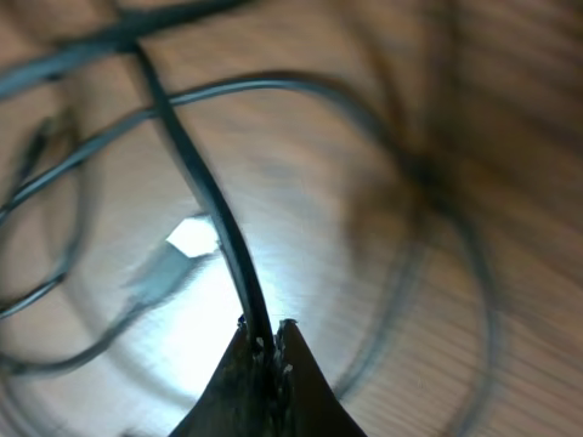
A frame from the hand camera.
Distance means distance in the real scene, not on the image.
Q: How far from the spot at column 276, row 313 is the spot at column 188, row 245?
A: 43 mm
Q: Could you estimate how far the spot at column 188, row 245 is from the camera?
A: 151 mm
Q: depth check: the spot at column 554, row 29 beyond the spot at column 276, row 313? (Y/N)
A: N
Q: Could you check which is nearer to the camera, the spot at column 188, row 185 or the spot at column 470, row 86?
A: the spot at column 470, row 86
